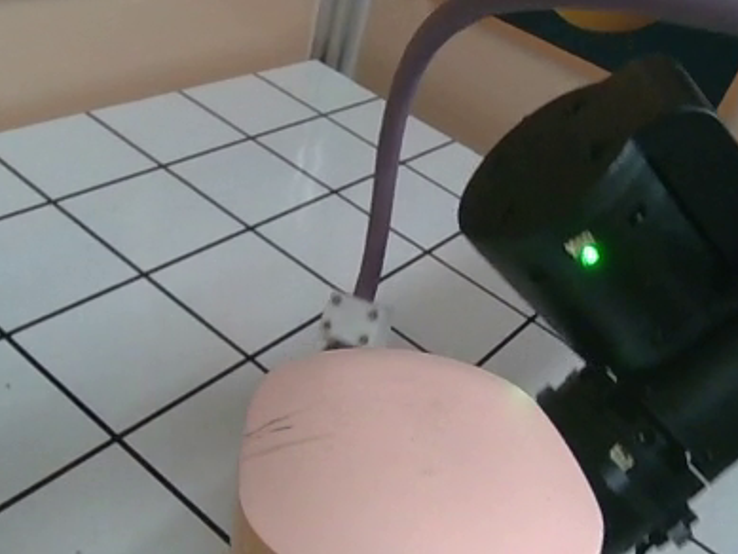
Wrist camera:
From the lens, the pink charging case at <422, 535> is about seven centimetres away.
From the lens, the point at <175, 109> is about sixty-nine centimetres away.
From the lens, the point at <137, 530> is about thirty-five centimetres away.
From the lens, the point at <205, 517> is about thirty-seven centimetres away.
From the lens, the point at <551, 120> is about twenty-two centimetres away.
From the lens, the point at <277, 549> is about seven centimetres away.
